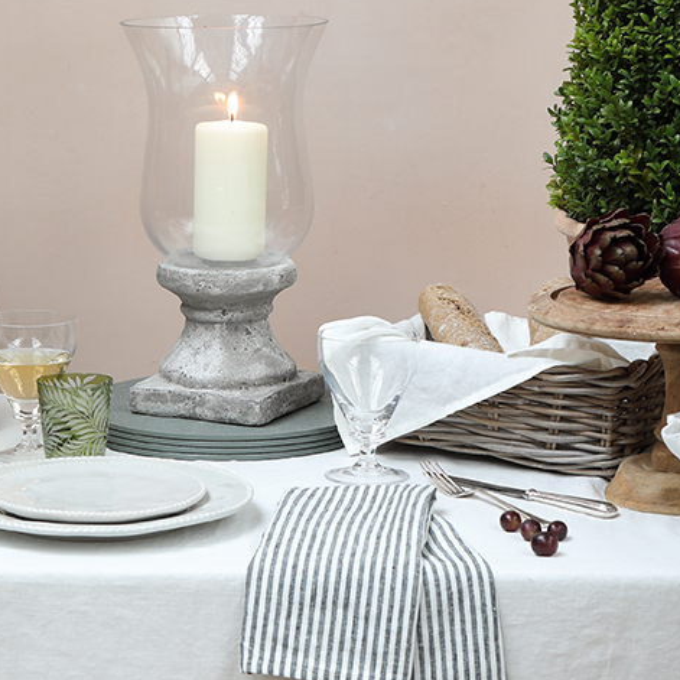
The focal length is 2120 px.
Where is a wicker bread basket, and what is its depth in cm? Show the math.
Position in the image: (558, 419)
Endpoints: (397, 441), (663, 400)
Size in the image = sqrt((663 - 397)^2 + (441 - 400)^2) = 269 px
True size: about 25.2 cm
Distance from the camera = focal length * true size / size in the image = 2120 * 25.2 / 269 = 198.6 cm
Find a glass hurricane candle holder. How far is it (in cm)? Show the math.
Position in the image: (224, 205)
Endpoints: (224, 15), (224, 419)
Size in the image = 419 - 15 = 404 px
True size: about 40.2 cm
Distance from the camera = focal length * true size / size in the image = 2120 * 40.2 / 404 = 211.0 cm
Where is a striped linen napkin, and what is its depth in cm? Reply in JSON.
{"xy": [381, 627], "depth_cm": 173.6}
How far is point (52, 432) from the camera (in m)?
2.007
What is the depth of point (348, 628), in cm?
173.9
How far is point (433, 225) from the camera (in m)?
2.663
